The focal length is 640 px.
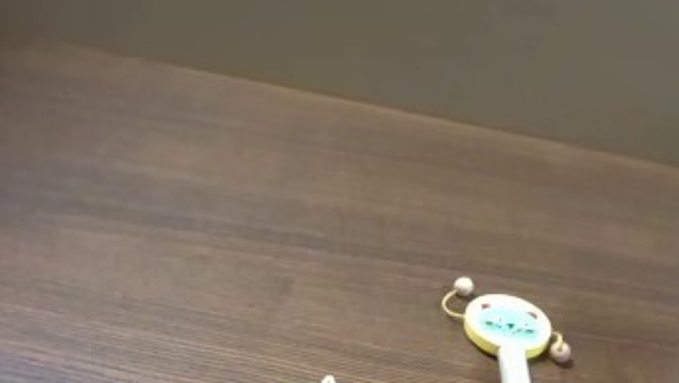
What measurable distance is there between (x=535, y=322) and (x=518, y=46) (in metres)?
0.295

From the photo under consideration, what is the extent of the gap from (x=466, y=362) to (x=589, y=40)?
34.2 cm

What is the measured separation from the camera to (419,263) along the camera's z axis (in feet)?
1.361

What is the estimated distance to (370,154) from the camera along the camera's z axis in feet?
1.752

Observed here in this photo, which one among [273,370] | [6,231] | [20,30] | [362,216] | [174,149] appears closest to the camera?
[273,370]

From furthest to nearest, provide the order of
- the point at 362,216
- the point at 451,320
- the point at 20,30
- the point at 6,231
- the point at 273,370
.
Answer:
the point at 20,30
the point at 362,216
the point at 6,231
the point at 451,320
the point at 273,370

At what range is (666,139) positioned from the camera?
57.4 cm

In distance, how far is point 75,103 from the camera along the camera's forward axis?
0.554 meters

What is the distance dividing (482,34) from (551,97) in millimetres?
89

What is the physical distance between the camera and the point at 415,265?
0.412 m

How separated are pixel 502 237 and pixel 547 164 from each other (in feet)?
0.465

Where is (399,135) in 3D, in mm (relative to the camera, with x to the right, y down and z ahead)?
(56, -50, 574)

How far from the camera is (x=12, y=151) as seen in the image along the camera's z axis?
48.1 cm

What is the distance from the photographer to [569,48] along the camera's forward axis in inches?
21.78

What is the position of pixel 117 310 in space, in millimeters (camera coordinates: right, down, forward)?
(-114, 62, 356)

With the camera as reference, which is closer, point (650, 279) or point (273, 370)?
point (273, 370)

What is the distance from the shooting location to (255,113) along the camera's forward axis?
1.887 feet

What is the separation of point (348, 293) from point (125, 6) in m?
0.393

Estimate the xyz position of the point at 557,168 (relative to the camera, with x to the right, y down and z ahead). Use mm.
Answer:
(196, -20, 552)

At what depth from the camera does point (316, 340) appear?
34.8cm

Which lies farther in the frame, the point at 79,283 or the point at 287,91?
the point at 287,91

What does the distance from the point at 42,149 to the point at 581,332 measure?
38.9cm

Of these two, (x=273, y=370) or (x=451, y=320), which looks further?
(x=451, y=320)
